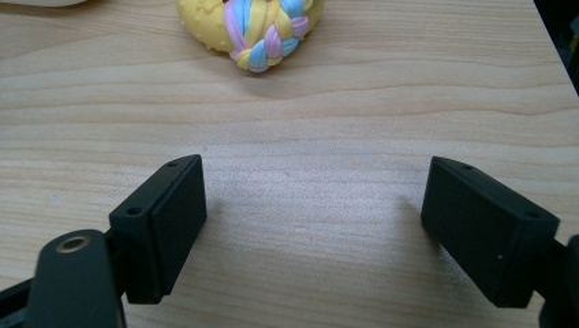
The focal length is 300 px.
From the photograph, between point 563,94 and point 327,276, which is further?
point 563,94

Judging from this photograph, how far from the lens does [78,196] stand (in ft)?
0.350

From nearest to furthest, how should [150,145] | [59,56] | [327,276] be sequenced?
[327,276], [150,145], [59,56]

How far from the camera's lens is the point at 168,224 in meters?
0.068

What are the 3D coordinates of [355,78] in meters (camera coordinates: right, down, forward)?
(0.030, -0.038, 0.132)

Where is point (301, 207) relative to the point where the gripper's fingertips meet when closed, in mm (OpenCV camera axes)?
(-5, 7, -8)

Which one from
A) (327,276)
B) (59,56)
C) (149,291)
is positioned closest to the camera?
(149,291)

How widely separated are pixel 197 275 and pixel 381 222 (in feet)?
0.209

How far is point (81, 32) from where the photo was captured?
14.6cm

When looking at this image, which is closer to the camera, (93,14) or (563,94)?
(563,94)

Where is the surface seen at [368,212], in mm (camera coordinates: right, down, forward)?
(28, 17, 104)

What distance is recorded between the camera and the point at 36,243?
0.324 feet

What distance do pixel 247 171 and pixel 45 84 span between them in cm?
10.3

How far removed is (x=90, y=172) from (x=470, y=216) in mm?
125

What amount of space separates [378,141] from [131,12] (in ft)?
0.462

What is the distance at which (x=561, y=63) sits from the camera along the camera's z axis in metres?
0.136

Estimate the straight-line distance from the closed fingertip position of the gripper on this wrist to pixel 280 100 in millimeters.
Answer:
40

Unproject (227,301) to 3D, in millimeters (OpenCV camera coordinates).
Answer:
(-19, 42, 91)

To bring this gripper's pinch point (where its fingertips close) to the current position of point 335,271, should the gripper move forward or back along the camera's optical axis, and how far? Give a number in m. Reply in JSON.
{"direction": "back", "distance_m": 0.018}

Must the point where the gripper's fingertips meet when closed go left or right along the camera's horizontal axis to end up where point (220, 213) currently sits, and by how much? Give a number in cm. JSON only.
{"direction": "left", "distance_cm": 3.3}

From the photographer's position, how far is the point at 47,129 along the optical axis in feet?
0.393

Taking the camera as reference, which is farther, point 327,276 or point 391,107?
point 391,107

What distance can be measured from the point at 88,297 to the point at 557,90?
0.587 feet

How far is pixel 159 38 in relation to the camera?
14.4 centimetres

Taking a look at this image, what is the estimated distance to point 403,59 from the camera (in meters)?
0.137

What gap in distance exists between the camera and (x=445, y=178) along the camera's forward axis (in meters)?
0.079

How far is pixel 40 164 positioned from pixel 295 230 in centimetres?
10.1
